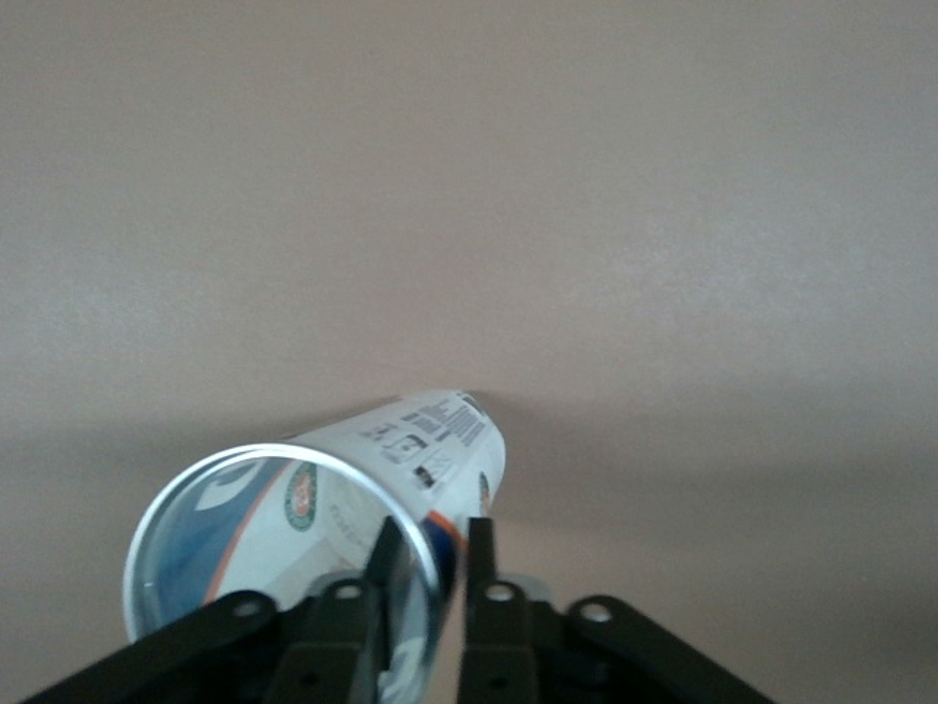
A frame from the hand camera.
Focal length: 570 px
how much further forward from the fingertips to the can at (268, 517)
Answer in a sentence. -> Depth-wise, along the approach, the can at (268, 517) lies in front of the fingers by 2.4 cm.
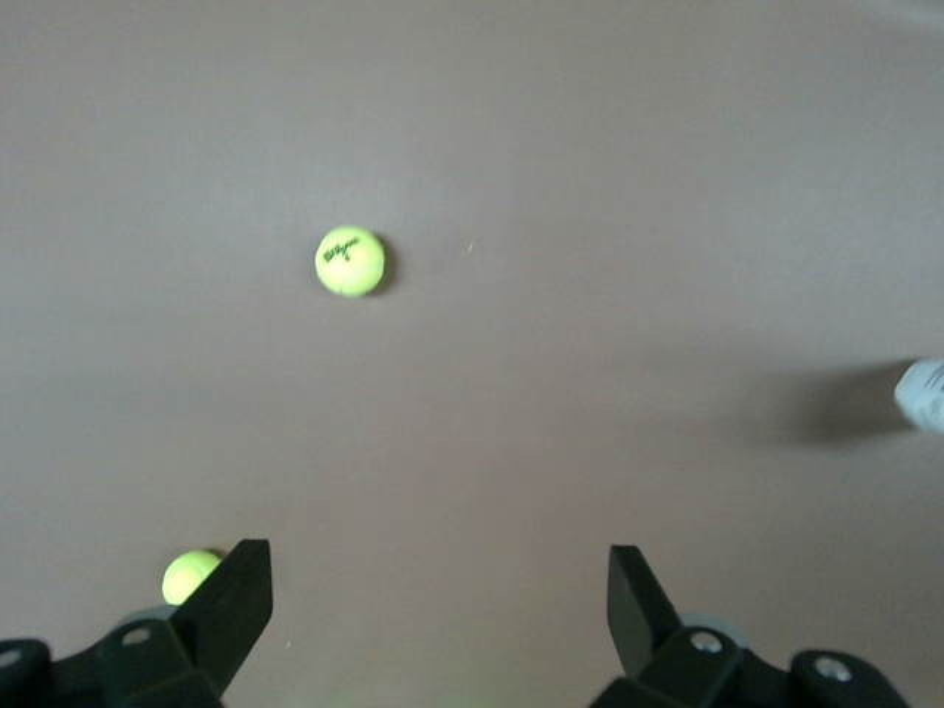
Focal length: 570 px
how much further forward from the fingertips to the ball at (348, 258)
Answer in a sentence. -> Depth-wise, along the approach, the ball at (348, 258) lies in front of the fingers by 40.8 cm.
